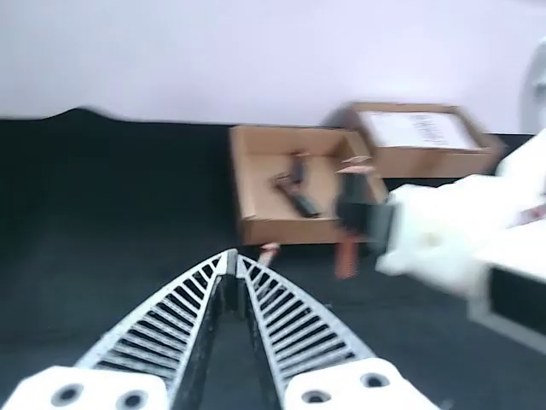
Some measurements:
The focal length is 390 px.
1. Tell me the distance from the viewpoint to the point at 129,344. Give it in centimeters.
8.5 cm
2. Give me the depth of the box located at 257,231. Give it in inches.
17.1 in
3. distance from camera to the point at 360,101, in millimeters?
665 mm
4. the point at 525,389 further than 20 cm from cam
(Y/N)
Y
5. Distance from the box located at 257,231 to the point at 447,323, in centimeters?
22.8 cm
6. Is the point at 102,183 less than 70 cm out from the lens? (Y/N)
Y
